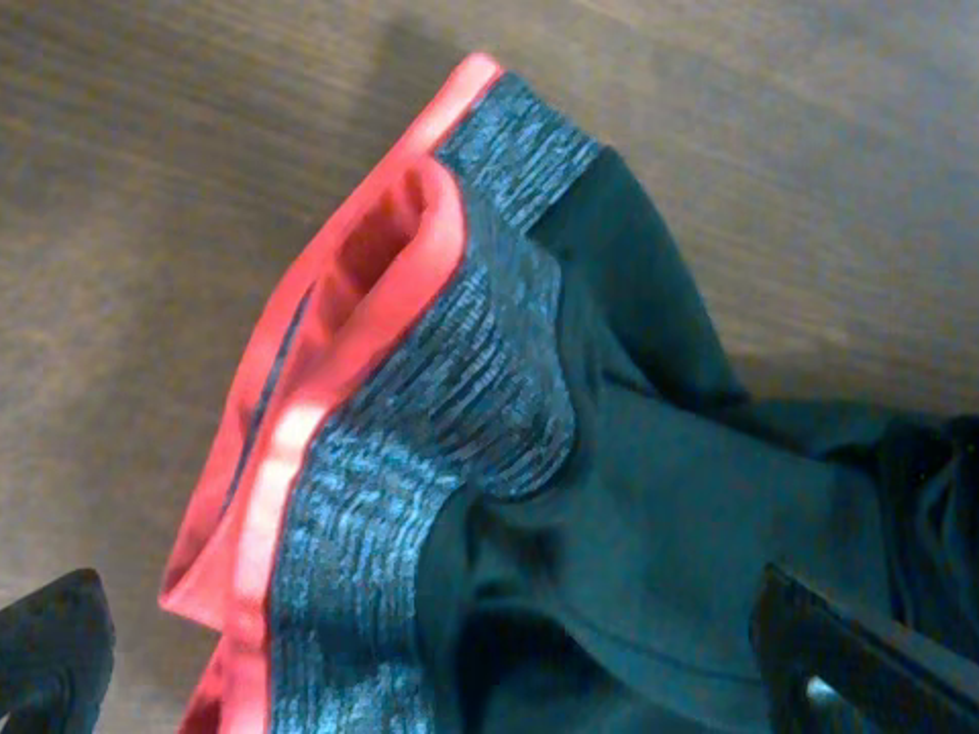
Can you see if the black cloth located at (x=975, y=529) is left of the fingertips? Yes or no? No
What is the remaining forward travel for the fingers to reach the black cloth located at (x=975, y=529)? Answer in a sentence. Along the gripper's pointing direction, the black cloth located at (x=975, y=529) lies ahead of the fingertips by 115 mm.
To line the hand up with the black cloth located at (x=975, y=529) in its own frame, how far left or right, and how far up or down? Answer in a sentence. In the gripper's own frame, pointing the fingers straight at the black cloth located at (x=975, y=529) calls for a shift of 193 mm to the right and 82 mm down.
